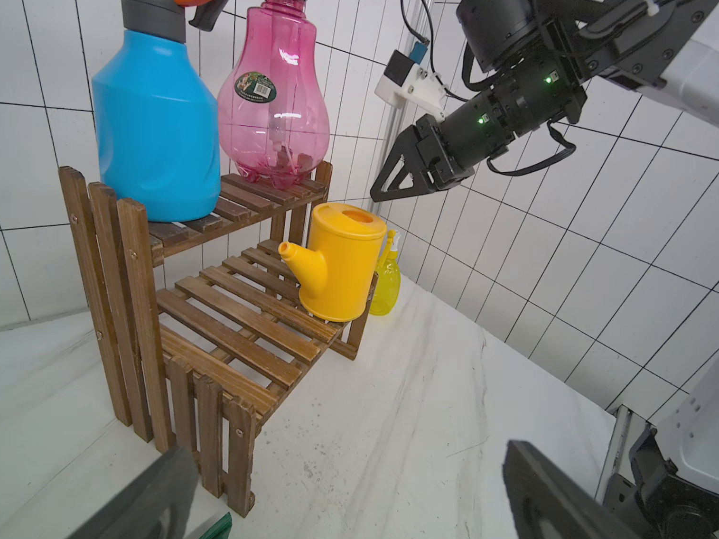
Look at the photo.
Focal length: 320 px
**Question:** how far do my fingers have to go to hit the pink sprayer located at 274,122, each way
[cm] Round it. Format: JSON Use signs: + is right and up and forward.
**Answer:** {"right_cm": -7, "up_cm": 7, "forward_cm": 32}

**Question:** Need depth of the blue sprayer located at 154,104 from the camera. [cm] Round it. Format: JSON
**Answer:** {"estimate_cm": 23}

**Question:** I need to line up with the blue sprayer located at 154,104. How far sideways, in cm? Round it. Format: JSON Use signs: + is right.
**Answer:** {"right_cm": -13}

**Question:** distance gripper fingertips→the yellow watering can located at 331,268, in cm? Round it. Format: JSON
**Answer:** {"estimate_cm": 29}

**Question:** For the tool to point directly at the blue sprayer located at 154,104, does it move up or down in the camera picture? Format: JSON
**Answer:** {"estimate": "up"}

